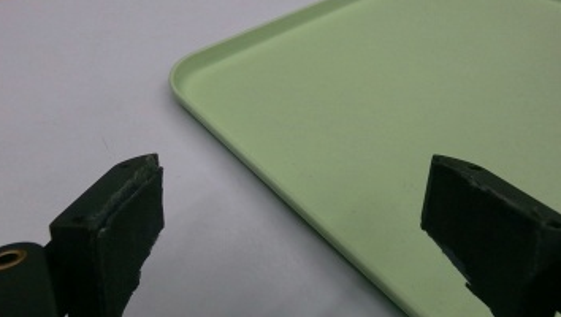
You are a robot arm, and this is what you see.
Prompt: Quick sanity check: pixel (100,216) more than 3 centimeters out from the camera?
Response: Yes

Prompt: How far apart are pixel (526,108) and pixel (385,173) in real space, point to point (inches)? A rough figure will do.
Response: 5 inches

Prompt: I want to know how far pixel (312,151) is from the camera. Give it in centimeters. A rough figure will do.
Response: 21 centimeters

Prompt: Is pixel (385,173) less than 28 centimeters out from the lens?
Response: Yes

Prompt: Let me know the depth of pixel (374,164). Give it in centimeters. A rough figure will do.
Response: 21 centimeters

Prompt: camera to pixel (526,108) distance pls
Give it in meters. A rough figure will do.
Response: 0.24 meters

